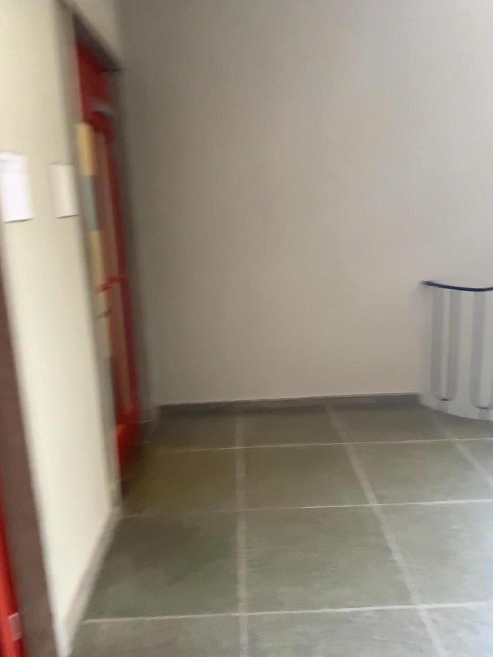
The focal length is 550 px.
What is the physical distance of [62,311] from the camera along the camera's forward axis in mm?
2246

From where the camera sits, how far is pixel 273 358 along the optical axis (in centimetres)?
414

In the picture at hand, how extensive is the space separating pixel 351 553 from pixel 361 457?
96cm

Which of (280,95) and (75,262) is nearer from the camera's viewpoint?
(75,262)

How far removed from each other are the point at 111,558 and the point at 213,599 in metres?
0.55

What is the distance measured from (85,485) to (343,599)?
117 cm

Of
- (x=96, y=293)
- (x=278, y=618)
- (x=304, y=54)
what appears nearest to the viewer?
(x=278, y=618)

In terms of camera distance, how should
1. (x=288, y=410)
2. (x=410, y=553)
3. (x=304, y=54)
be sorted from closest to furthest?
(x=410, y=553)
(x=304, y=54)
(x=288, y=410)

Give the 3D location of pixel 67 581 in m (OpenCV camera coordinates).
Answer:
(-0.68, 0.96, 2.11)

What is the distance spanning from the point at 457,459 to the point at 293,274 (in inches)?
64.9

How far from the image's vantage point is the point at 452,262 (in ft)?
13.1

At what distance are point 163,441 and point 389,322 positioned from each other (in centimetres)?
185

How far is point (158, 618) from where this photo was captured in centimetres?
210

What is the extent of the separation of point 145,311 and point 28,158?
2.13 metres

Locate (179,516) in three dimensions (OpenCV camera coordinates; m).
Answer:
(-0.34, 0.94, 2.77)

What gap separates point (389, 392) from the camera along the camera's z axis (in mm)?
4217

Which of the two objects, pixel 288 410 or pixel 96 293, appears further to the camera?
pixel 288 410

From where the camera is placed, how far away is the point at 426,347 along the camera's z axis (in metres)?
4.15

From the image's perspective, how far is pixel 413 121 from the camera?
3782 mm

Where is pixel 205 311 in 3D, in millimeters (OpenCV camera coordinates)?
(-300, -124, 4044)

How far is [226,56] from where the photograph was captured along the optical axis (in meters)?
3.66

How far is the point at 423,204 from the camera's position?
391 cm

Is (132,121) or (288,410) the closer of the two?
(132,121)
